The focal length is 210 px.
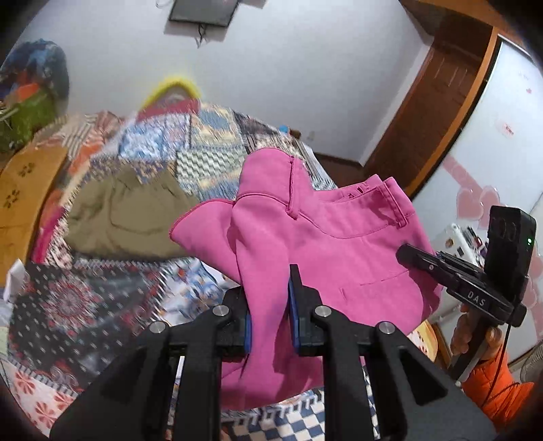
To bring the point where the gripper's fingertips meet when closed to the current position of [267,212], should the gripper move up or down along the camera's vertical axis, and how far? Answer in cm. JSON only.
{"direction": "up", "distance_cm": 3.9}

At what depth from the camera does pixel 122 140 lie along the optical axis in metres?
0.46

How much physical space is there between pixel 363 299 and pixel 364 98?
217.2cm

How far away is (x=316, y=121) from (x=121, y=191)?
1.83 meters

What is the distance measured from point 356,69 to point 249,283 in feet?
6.70

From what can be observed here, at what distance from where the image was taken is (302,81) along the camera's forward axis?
1409mm

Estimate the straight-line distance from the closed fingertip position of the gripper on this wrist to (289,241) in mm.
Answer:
24

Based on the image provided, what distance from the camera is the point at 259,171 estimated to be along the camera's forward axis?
14.7cm

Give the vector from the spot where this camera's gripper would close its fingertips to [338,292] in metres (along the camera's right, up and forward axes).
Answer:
(0.049, -0.019, 0.012)

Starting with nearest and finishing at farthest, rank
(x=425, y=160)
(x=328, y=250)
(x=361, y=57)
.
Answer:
1. (x=328, y=250)
2. (x=361, y=57)
3. (x=425, y=160)

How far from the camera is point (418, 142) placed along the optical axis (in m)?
1.60

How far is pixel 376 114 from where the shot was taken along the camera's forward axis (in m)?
1.88

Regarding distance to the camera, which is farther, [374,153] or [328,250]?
[374,153]

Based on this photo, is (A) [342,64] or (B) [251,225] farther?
(A) [342,64]

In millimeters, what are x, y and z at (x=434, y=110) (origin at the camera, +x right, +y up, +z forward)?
(1602, 1078, 1359)

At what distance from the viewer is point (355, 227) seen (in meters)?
0.18

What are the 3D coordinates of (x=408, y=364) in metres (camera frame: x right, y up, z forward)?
(0.049, -0.052, 0.049)

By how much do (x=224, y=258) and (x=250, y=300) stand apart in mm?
31

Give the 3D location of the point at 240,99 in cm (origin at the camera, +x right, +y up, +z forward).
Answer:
(-23.6, 91.3, 138.2)

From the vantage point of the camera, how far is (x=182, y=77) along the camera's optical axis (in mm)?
1080

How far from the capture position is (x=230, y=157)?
57.1 centimetres

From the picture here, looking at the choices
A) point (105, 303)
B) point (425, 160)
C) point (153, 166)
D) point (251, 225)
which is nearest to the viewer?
point (251, 225)

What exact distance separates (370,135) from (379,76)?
2.467 ft

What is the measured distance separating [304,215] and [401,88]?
8.294 ft

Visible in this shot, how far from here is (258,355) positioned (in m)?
0.09

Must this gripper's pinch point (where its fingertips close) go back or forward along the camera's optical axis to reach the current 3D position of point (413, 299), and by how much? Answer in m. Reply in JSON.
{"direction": "forward", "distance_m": 0.025}

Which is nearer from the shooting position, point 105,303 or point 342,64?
point 105,303
